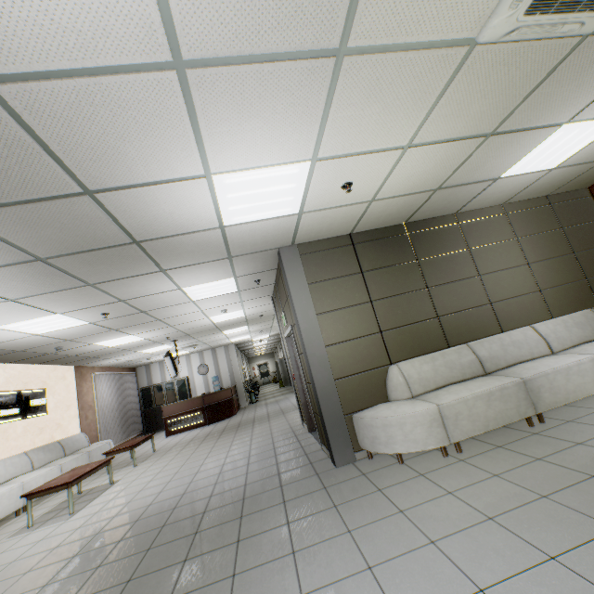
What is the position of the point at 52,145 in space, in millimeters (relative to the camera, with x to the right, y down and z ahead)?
(-1646, -1021, 1999)

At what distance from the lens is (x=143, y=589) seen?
99.1 inches

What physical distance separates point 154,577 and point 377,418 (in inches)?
107

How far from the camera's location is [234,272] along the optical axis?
5336 mm

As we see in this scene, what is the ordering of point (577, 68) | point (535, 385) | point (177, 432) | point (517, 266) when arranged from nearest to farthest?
point (577, 68)
point (535, 385)
point (517, 266)
point (177, 432)

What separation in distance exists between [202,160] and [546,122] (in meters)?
3.67

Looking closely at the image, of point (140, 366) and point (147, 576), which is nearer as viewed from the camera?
point (147, 576)

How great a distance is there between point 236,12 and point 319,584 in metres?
3.54

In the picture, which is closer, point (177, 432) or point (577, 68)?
point (577, 68)

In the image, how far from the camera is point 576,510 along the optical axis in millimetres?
2105

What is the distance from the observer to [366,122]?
8.34ft

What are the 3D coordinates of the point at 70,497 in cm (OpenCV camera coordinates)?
(-393, 347, 515)

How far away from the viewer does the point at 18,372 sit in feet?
25.4

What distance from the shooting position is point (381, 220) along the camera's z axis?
4.73 metres

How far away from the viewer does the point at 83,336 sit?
6.82 m

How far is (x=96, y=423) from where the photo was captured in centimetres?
1066

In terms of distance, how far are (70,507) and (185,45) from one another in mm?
6925

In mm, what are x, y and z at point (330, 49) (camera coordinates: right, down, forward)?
(213, -1558, 1871)

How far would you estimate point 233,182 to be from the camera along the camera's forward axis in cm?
287

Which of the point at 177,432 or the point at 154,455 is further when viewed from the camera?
the point at 177,432

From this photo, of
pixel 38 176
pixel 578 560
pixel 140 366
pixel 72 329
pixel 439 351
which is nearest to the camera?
pixel 578 560

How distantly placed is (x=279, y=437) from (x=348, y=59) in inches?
262

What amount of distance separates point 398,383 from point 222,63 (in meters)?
4.07
